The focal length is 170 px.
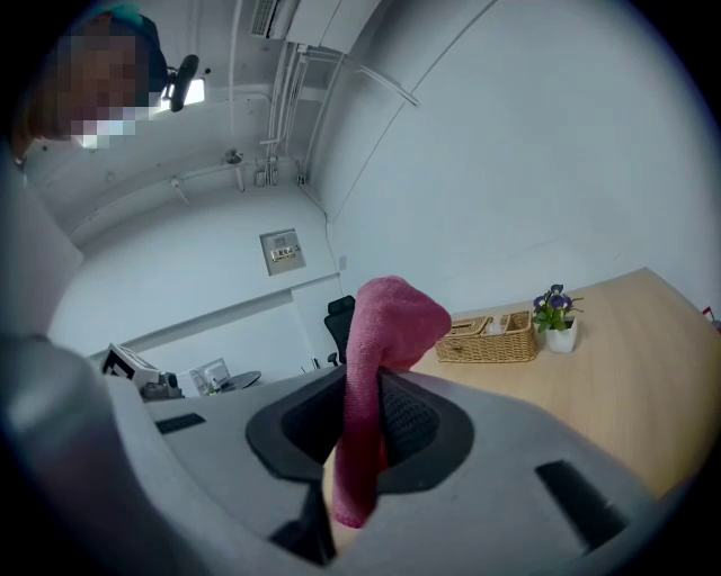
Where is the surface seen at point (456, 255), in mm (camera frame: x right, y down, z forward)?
(591, -168, 960)

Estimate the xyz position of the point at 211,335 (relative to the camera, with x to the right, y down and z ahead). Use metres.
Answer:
(-1.811, 0.640, 1.592)

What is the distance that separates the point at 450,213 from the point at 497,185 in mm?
319

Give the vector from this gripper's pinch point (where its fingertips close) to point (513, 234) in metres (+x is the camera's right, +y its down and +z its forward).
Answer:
(0.746, -0.289, 0.537)

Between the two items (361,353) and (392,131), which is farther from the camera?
(392,131)

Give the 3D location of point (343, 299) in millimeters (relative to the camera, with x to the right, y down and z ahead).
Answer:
(-243, 223, 2206)

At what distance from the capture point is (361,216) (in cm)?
172.7

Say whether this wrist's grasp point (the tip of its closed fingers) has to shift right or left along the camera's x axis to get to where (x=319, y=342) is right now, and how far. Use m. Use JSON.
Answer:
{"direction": "left", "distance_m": 0.548}

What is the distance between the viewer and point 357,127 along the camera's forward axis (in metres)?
1.27

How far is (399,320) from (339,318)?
2.04m

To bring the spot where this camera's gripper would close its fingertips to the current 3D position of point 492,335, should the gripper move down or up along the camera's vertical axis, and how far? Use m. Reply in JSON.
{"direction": "down", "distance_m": 0.087}

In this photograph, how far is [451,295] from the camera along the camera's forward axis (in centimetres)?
106.9

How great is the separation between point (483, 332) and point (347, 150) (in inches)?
77.36

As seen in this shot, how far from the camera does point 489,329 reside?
0.40 meters

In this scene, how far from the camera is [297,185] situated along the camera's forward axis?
247.4 cm

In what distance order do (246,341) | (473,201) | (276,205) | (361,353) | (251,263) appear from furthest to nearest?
(276,205)
(251,263)
(246,341)
(473,201)
(361,353)

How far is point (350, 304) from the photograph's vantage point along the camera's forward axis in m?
2.18

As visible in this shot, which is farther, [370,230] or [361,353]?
[370,230]

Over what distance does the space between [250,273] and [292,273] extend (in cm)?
54.2

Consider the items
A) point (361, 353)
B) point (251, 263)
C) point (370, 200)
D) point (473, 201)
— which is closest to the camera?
point (361, 353)

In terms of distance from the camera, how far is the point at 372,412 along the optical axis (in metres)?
0.08

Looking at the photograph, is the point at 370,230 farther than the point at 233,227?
No

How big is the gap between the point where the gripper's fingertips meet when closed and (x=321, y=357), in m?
2.24

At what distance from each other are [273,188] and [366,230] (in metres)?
1.82

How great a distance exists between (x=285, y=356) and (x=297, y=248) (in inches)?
57.78

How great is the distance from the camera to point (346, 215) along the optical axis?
197.8 cm

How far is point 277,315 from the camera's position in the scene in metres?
2.01
